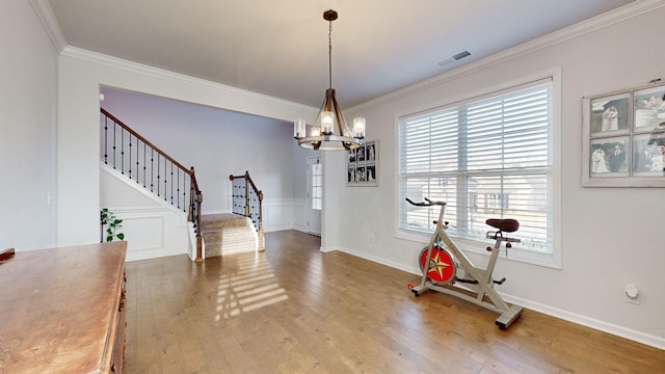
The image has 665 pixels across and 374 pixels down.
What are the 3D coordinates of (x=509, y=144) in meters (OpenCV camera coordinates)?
(2.03, -0.48, 3.06)

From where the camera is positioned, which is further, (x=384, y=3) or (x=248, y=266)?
(x=248, y=266)

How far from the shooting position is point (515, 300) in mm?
2971

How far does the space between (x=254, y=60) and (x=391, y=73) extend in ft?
5.83

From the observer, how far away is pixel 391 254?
4355 mm

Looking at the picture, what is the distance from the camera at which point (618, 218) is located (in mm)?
2377

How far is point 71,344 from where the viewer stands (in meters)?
0.68

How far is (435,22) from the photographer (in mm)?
2494

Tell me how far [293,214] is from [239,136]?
8.87ft

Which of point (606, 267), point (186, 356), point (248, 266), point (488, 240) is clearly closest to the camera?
point (186, 356)

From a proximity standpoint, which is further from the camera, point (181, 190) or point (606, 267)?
point (181, 190)

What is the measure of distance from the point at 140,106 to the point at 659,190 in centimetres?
788

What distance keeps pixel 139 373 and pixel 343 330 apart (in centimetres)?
157

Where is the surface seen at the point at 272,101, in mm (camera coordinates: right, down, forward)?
(-1018, -1461, 4539)

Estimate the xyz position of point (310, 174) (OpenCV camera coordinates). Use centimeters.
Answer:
(-63, -37, 750)

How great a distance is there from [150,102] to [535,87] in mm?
6907

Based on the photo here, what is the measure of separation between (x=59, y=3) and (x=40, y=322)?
285cm

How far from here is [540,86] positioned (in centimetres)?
283

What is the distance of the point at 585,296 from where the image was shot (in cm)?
254

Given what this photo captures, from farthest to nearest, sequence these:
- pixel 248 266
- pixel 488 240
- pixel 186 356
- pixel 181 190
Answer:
pixel 181 190 > pixel 248 266 > pixel 488 240 > pixel 186 356

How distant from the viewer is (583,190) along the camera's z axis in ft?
8.39

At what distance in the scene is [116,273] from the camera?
1.26 m

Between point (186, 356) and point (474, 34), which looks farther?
point (474, 34)
